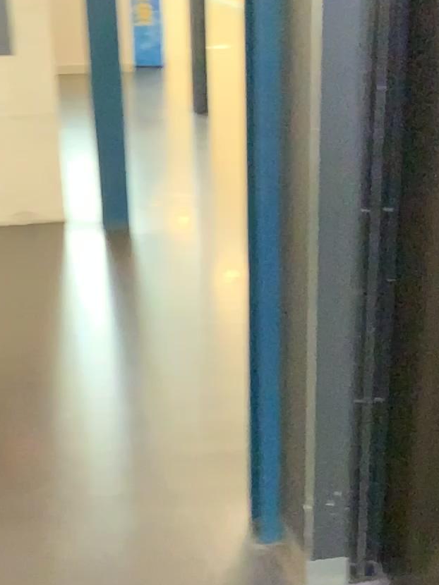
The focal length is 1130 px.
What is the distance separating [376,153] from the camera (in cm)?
245

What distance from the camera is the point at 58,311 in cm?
465

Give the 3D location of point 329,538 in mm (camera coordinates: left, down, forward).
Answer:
(-269, 604, 2720)

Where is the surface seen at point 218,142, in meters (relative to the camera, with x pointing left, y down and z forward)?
(0.00, -0.35, 2.70)

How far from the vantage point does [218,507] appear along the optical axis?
3.11 meters

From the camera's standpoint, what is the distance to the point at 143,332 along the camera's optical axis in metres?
4.39

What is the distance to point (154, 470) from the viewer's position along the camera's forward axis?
3333 mm

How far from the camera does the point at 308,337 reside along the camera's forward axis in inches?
101

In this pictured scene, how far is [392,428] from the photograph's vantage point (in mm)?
2650

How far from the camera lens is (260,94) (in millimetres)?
2429

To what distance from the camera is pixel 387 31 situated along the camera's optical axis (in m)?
2.37
